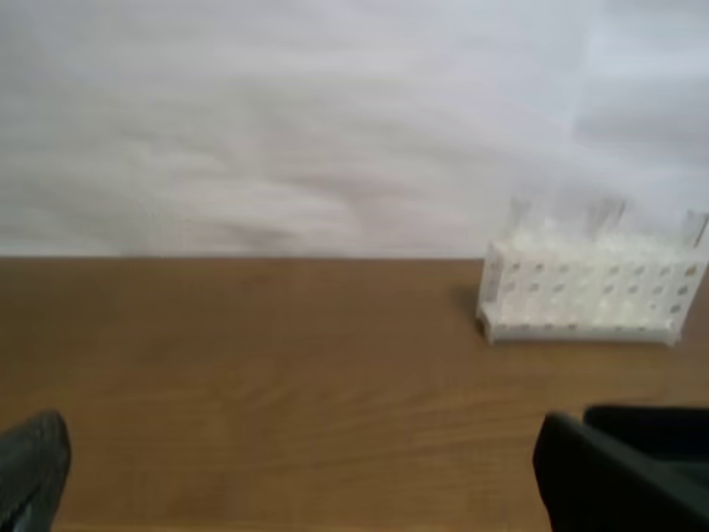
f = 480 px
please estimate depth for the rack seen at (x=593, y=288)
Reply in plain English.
I'd estimate 434 millimetres.

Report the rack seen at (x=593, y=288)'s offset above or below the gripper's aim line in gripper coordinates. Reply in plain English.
The gripper should go 135 millimetres down.

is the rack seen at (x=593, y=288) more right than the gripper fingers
yes

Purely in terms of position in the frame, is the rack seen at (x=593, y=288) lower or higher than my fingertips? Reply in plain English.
The rack seen at (x=593, y=288) is higher in the frame.

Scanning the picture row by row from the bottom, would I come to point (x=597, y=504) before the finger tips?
Yes.

